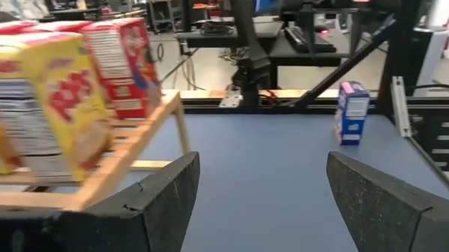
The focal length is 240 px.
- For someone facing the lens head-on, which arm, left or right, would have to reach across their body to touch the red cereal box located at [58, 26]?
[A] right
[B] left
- B
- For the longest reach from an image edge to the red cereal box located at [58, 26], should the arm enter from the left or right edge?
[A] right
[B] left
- A
